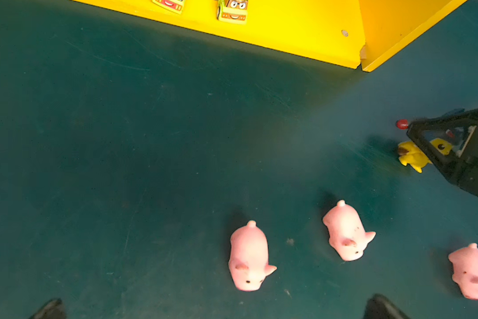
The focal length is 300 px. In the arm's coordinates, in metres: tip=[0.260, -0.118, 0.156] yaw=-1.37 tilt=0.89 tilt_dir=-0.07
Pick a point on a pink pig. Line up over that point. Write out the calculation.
Pink pig: pixel (248, 257)
Where the gripper would land: (154, 278)
Error right in the picture ≈ 0.067 m
Error up in the picture ≈ 0.014 m
Picture right, in the arm's axes = (cos(yaw), sin(yaw)) = (cos(-1.37), sin(-1.37)) = (0.199, -0.980)
Picture up, in the arm's axes = (-sin(yaw), cos(yaw)) = (0.980, 0.199)
Move = error right * picture right + error up * picture up = 0.067 * (0.199, -0.980) + 0.014 * (0.980, 0.199) = (0.027, -0.063) m
Target = tip + move = (0.260, -0.118) + (0.027, -0.063) = (0.287, -0.181) m
Distance to move = sqrt(0.027^2 + (-0.063)^2) = 0.069 m
Lined up already (within 0.02 m)? 0.069 >= 0.02, so no
